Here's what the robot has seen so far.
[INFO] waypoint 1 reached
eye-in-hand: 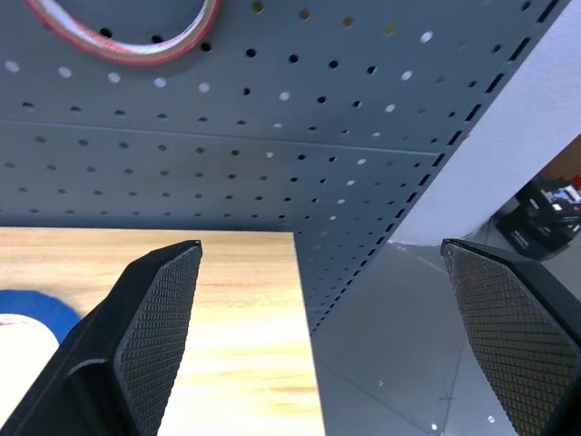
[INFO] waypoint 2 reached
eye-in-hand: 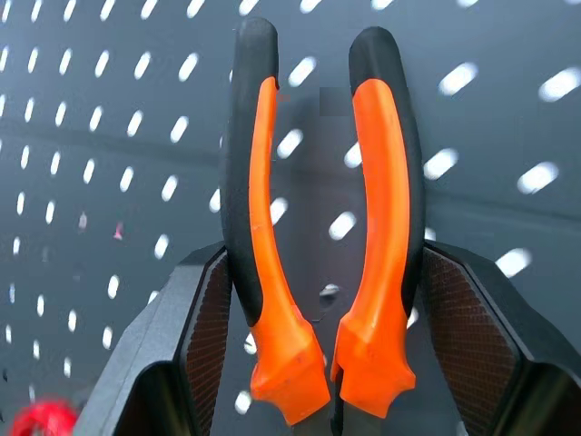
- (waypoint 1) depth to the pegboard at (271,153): 27 cm
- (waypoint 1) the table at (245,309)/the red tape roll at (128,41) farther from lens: The table
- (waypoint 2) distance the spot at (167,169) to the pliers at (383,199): 9 cm
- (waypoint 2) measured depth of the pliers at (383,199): 9 cm
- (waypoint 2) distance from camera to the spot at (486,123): 10 cm
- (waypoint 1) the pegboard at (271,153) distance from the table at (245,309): 12 cm
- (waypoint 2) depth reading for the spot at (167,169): 15 cm
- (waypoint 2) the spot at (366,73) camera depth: 9 cm
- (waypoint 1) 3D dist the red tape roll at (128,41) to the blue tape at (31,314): 19 cm
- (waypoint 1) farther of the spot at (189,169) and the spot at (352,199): The spot at (352,199)
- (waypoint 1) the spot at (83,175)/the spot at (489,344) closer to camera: The spot at (489,344)
